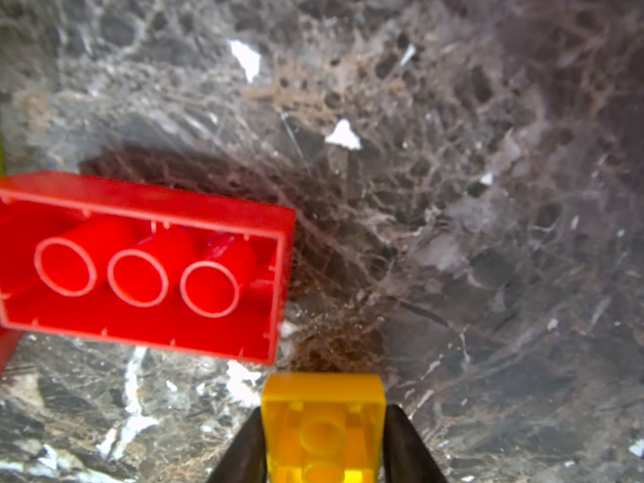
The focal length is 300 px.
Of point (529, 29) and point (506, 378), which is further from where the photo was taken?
point (506, 378)

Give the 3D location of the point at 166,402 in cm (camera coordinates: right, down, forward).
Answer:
(-5.7, 5.5, 10.7)

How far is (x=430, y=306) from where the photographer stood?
90 millimetres

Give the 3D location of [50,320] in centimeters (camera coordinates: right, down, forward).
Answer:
(-6.5, 1.8, 7.1)

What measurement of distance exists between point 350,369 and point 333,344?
1.1 cm

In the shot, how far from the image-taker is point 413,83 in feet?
0.233

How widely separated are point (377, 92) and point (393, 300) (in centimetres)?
5.4

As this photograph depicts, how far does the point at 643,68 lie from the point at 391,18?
5.8 cm

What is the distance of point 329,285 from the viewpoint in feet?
0.292

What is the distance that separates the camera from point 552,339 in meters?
0.092

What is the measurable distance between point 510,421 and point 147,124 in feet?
0.475

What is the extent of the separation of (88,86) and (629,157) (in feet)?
0.442

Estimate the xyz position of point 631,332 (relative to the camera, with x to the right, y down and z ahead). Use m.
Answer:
(0.096, 0.026, 0.090)

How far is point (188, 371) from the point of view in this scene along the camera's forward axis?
102mm

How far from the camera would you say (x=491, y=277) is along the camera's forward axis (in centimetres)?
8.6

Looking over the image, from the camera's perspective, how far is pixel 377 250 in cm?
8.5

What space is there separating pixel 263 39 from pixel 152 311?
0.067 meters

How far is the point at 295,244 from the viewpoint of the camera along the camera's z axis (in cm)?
8.5

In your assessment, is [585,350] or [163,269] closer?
[163,269]

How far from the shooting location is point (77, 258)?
7.2cm

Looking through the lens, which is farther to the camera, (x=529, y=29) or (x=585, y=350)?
(x=585, y=350)
